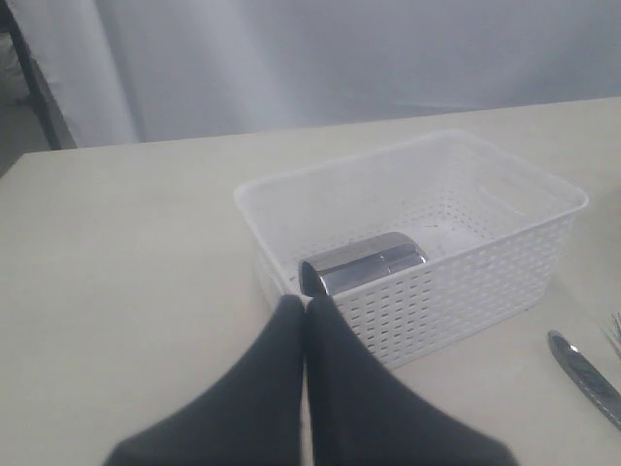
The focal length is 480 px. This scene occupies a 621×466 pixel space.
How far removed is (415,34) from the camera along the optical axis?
751mm

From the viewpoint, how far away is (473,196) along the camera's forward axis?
430 millimetres

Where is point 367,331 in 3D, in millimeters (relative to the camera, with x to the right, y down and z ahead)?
(35, 73, 289)

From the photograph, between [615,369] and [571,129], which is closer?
[615,369]

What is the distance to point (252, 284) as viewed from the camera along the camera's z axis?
407 mm

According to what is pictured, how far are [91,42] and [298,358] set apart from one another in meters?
0.69

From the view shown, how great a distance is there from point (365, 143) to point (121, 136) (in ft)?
1.25

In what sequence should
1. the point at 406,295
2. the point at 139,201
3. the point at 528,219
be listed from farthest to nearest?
the point at 139,201
the point at 528,219
the point at 406,295

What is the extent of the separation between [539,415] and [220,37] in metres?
0.60

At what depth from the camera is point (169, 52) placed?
685 millimetres

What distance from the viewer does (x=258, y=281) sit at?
1.343 ft

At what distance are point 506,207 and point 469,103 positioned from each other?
490 mm

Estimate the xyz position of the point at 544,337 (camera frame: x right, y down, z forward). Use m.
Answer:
(0.168, 0.090, 0.344)

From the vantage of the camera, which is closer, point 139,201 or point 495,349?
point 495,349

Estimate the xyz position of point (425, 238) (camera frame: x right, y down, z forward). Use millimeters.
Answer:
(109, 25, 446)

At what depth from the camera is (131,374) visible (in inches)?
13.27

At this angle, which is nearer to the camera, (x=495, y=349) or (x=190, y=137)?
(x=495, y=349)

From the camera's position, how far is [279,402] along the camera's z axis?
0.07 m

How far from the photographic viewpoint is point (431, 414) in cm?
6.4

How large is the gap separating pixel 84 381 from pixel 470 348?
10.63 inches

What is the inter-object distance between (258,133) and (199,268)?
0.961 feet

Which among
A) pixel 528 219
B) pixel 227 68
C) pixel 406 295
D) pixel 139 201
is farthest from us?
pixel 227 68

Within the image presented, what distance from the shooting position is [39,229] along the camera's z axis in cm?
49.8
